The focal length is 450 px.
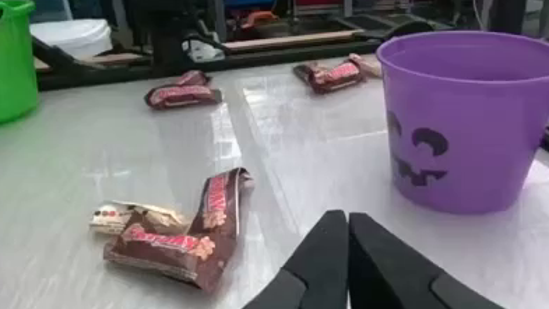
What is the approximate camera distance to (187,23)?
692 millimetres

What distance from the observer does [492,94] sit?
28.7 centimetres

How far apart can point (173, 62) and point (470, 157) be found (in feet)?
1.669

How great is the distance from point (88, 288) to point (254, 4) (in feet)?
10.461

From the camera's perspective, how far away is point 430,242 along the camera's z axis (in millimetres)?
324

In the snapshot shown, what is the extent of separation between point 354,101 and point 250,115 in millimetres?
135

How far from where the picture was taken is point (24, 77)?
57.7 centimetres

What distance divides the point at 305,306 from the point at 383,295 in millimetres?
18

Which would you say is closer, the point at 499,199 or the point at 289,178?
the point at 499,199

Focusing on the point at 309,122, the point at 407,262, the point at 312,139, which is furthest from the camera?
the point at 309,122

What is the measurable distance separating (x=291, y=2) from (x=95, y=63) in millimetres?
2901

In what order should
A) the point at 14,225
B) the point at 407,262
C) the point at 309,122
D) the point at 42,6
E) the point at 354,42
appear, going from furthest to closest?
1. the point at 42,6
2. the point at 354,42
3. the point at 309,122
4. the point at 14,225
5. the point at 407,262

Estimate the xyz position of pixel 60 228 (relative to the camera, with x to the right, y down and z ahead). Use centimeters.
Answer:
(-17.0, 5.9, 37.6)

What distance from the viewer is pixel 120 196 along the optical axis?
1.354 feet

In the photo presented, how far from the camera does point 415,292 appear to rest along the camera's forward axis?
65 mm

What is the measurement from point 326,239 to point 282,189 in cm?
31.7

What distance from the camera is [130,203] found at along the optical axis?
1.324 ft

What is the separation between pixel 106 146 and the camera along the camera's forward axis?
507 millimetres

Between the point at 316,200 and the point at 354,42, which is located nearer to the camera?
the point at 316,200

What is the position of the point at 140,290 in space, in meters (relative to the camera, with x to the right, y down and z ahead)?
(-0.088, 0.090, 0.307)

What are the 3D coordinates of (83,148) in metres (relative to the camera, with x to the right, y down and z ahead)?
(-0.205, -0.006, 0.503)

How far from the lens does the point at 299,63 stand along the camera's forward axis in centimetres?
74.0

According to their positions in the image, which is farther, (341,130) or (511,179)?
(341,130)
